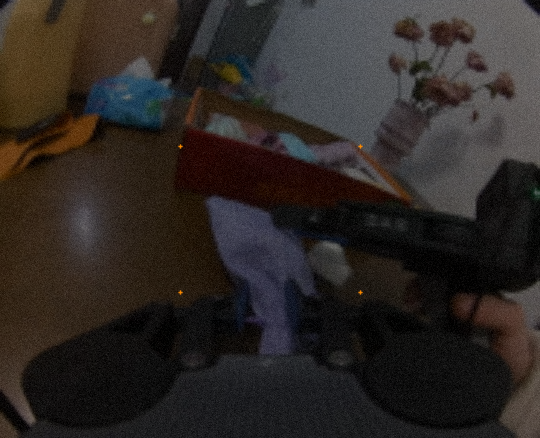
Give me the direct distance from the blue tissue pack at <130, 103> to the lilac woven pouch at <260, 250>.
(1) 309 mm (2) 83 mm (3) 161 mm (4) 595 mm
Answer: (1) 309 mm
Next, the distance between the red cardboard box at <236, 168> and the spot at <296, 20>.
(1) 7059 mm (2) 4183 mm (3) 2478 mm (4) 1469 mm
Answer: (3) 2478 mm
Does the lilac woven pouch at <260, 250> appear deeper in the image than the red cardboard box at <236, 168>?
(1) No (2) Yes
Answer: (1) No
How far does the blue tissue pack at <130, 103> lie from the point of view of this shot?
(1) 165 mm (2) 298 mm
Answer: (2) 298 mm
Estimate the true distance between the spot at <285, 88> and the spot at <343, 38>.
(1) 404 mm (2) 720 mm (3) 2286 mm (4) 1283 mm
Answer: (2) 720 mm
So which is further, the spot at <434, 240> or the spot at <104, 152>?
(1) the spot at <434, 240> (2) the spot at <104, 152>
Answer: (2) the spot at <104, 152>
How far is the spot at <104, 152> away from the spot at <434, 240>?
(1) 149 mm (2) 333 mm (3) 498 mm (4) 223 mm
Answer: (2) 333 mm
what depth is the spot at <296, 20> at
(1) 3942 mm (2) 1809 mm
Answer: (2) 1809 mm
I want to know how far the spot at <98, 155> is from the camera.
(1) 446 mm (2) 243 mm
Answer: (2) 243 mm
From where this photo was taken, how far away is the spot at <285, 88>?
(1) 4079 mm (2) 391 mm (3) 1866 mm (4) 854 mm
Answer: (3) 1866 mm
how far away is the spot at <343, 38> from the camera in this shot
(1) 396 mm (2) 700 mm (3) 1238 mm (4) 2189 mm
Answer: (3) 1238 mm
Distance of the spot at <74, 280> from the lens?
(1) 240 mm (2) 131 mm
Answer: (2) 131 mm
